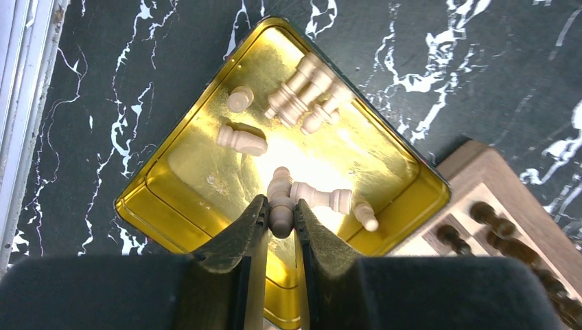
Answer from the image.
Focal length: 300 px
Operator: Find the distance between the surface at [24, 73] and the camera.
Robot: About 0.223 metres.
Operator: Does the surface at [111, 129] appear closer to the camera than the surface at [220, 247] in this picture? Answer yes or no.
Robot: No.
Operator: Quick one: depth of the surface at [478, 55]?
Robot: About 0.221 metres.
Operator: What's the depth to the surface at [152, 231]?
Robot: About 0.209 metres.
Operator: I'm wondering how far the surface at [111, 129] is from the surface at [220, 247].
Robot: About 0.202 metres.
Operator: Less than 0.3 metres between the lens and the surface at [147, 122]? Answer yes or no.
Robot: Yes.
